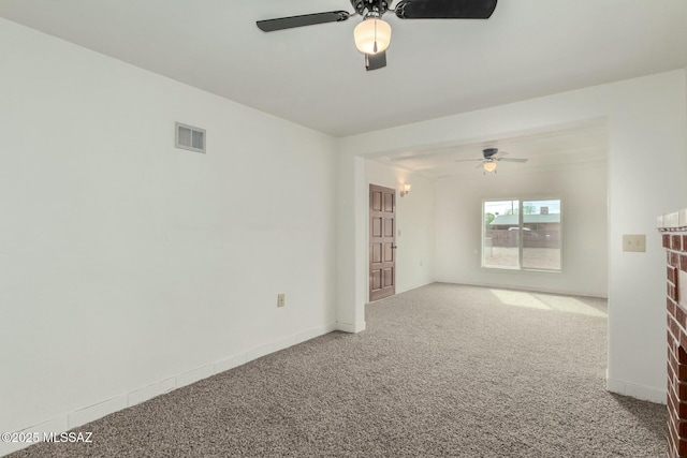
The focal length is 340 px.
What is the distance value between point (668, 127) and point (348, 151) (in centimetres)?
291

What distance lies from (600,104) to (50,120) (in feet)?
12.9

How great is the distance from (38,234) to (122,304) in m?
0.67

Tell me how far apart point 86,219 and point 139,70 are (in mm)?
1145

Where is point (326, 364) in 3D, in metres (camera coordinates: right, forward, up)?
(-0.16, 3.15, -1.26)

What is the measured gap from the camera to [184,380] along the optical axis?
2.71 meters

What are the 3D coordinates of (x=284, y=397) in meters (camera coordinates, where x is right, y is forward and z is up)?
(-0.44, 2.52, -1.26)

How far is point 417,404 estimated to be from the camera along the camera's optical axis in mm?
2412

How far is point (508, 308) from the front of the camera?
5.30m

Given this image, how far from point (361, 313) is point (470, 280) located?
409 centimetres

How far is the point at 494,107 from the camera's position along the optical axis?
3.19m

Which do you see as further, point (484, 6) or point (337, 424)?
point (337, 424)

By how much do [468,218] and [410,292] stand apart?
224 cm

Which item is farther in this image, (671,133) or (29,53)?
(671,133)

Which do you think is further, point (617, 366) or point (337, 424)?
point (617, 366)

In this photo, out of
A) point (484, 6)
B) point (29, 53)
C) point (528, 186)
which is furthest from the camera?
point (528, 186)

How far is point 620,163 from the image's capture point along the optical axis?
2.62 meters

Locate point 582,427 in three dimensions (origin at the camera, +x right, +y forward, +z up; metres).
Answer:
(1.53, 2.16, -1.27)

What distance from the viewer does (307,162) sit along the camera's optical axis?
3904 millimetres

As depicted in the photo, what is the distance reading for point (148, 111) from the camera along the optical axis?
8.29 ft

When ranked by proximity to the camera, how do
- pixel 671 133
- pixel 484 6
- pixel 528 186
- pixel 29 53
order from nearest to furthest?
pixel 484 6
pixel 29 53
pixel 671 133
pixel 528 186

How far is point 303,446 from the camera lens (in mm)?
1951

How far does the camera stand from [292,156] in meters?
3.72
